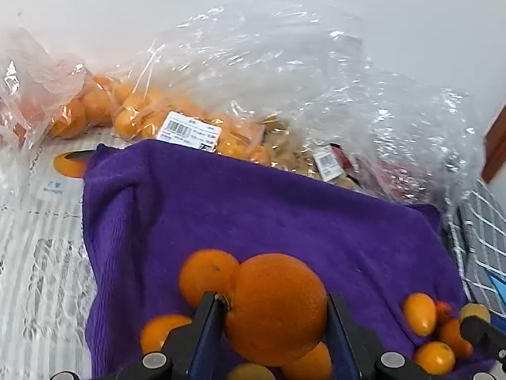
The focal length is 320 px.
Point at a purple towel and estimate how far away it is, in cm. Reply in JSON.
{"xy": [159, 203], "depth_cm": 23.6}
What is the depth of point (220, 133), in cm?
30.2
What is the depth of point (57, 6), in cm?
23.5
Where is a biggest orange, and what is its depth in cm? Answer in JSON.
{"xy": [276, 316], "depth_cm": 10.4}
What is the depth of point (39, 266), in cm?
16.3
